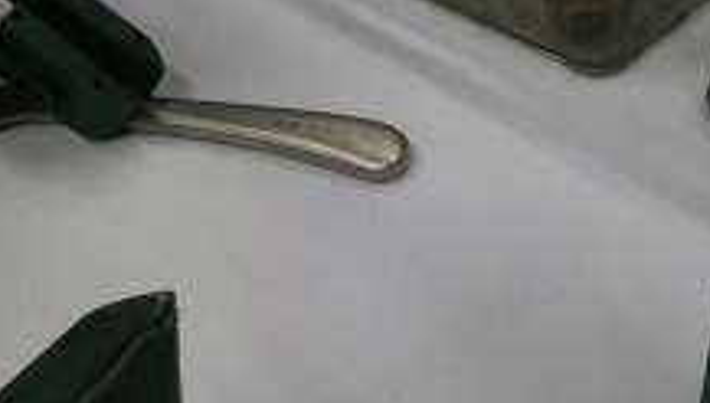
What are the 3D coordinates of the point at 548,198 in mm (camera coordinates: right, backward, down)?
(48, -178, -1)

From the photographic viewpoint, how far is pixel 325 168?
197 millimetres

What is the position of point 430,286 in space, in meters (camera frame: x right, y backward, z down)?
(0.017, -0.163, 0.020)

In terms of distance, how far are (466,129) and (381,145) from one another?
0.025 metres

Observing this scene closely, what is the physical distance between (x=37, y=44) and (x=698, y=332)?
0.601 ft

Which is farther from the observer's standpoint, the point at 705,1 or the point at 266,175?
the point at 705,1

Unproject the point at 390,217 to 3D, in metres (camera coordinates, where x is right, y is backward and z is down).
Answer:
(0.009, -0.181, 0.004)

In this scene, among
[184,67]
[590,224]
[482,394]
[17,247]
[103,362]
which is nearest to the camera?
[103,362]

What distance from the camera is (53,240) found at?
0.193 m

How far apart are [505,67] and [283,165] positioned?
74mm

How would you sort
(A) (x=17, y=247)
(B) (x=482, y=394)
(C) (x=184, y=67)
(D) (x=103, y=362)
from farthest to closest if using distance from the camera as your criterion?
1. (C) (x=184, y=67)
2. (A) (x=17, y=247)
3. (B) (x=482, y=394)
4. (D) (x=103, y=362)

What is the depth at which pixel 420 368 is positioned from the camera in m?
0.148

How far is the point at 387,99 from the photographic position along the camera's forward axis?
215mm

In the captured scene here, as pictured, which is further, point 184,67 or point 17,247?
point 184,67

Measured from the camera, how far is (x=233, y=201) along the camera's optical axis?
0.634ft

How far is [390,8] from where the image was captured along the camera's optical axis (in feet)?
0.820

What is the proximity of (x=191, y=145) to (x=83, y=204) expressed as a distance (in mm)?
35

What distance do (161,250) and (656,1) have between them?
0.150m

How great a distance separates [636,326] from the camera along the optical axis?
0.147 meters

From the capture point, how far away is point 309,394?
14.7cm

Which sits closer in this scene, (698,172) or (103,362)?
(103,362)

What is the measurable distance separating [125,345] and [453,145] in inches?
5.27

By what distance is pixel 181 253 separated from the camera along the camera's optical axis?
182 millimetres
